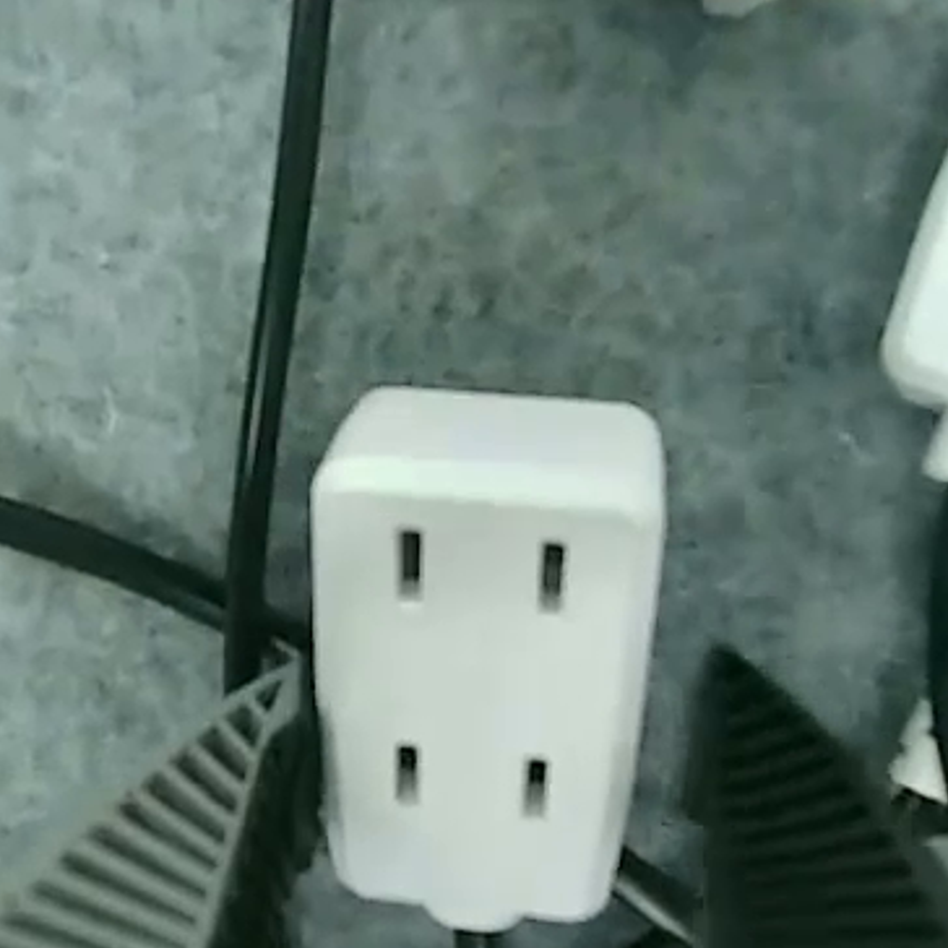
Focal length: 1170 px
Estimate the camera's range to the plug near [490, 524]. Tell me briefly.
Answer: 0.101 m, roughly.
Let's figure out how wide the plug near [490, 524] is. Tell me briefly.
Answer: The plug near [490, 524]: about 0.031 m.
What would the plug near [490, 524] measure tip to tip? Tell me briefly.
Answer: around 0.055 m
